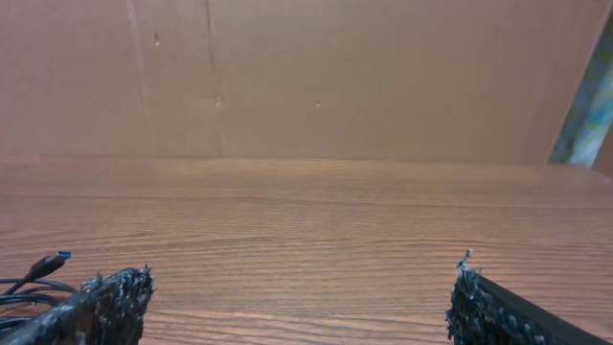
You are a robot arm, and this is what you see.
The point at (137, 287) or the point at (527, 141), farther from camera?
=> point at (527, 141)
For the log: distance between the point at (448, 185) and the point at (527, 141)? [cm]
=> 22.0
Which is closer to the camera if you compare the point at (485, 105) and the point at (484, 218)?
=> point at (484, 218)
